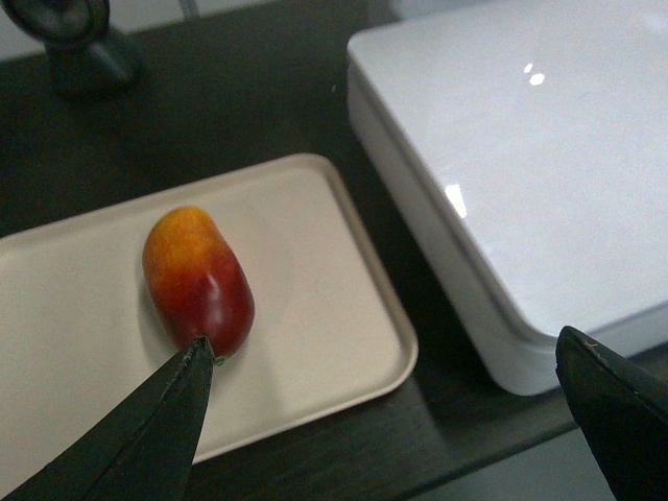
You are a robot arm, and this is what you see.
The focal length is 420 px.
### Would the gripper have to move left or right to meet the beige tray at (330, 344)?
left

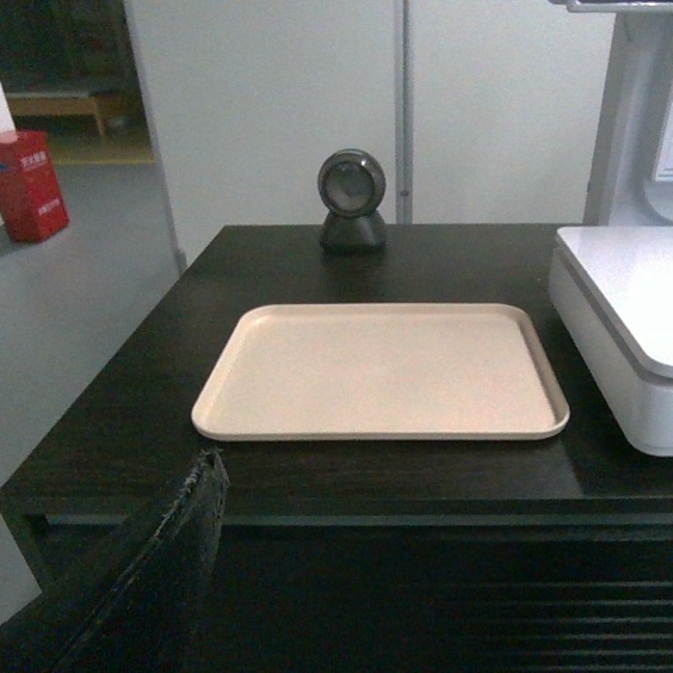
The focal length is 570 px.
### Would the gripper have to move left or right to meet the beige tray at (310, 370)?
left

